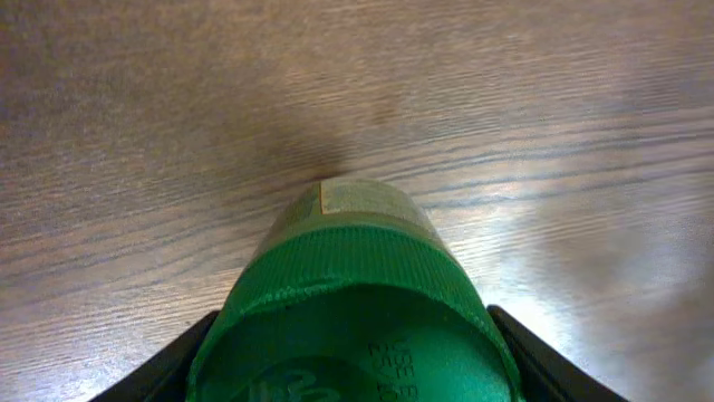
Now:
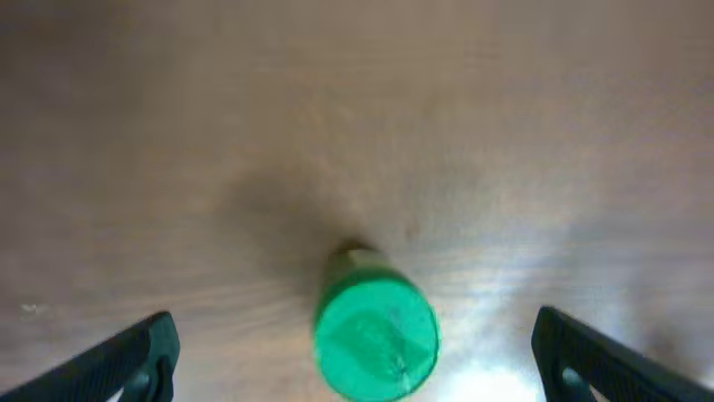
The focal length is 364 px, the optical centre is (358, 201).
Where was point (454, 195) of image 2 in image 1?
[448, 52]
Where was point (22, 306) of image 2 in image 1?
out of view
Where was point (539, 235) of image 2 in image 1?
[576, 107]
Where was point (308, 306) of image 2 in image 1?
[242, 240]
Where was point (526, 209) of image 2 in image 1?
[556, 68]
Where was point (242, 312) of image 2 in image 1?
[138, 256]
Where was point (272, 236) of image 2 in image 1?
[165, 135]
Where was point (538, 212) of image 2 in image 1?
[574, 73]
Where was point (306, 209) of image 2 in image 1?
[213, 88]
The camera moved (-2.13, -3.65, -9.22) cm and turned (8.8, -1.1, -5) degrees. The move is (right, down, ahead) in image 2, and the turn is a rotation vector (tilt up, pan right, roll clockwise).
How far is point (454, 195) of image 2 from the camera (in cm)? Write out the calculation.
Same point in image 1: (448, 52)
Lens distortion: small
Without the rotation = (448, 52) rotated by (-8.8, 1.1, 5) degrees = (461, 121)
Parallax in y = 121 - 195 = -74 px
Pixels from centre = 121 - 201 = -80 px
Depth = (focal length · move down - pixels from centre · move ahead) / parallax = (364 · (-3.65) - (-80) · (-9.22)) / (-74) = (-1328.6 - 737.6) / (-74) = -2066.2 / (-74) = 27.9 cm
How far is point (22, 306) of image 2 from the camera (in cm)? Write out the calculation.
Same point in image 1: out of view, so can't triangulate
Depth ≈ 24.1 cm
